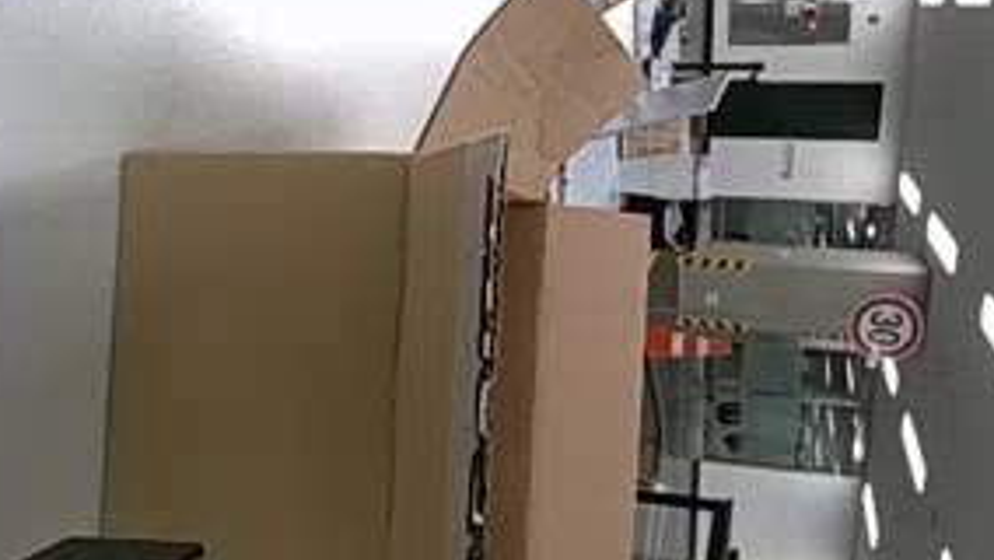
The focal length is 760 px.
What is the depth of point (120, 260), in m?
0.286
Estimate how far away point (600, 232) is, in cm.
38.2
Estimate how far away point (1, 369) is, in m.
0.243
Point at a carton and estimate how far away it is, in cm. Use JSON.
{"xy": [379, 334], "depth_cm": 27.6}
